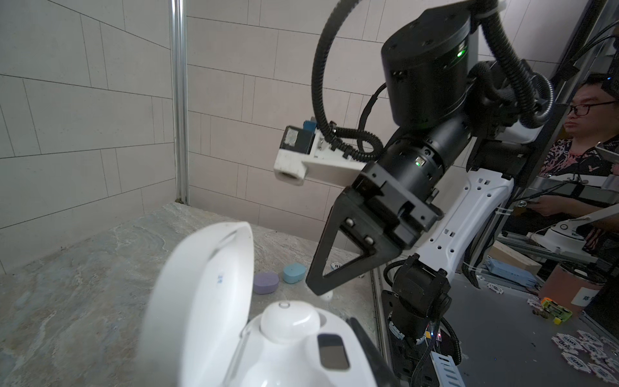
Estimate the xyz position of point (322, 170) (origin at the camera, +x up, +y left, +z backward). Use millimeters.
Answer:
(31, -22, -201)

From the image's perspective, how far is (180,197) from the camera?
84.6 cm

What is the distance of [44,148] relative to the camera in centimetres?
44.6

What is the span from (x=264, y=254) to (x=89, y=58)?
1.928 feet

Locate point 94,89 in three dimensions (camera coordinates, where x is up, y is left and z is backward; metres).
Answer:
(0.258, 0.478, -0.506)

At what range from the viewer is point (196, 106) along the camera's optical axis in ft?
2.418

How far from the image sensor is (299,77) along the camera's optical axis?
640 mm

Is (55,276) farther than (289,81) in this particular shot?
No

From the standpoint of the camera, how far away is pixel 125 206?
649 mm

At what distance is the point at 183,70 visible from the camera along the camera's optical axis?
69.7cm

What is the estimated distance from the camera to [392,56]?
156 mm

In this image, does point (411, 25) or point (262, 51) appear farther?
point (262, 51)

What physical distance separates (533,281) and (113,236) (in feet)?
4.050

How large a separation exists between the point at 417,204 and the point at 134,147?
2.483ft

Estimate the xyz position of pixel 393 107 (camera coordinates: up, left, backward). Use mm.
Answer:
(77, -79, -181)

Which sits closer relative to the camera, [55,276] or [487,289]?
[55,276]

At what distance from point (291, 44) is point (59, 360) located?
30.69 inches

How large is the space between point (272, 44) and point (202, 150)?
1.323 ft

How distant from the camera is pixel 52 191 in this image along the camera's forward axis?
1.556 ft

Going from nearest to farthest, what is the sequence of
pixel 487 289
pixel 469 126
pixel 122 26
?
pixel 469 126 < pixel 122 26 < pixel 487 289

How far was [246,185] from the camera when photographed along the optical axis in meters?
0.793

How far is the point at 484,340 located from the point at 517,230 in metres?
0.915

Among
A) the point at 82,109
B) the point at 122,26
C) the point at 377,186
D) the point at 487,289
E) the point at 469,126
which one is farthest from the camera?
the point at 487,289
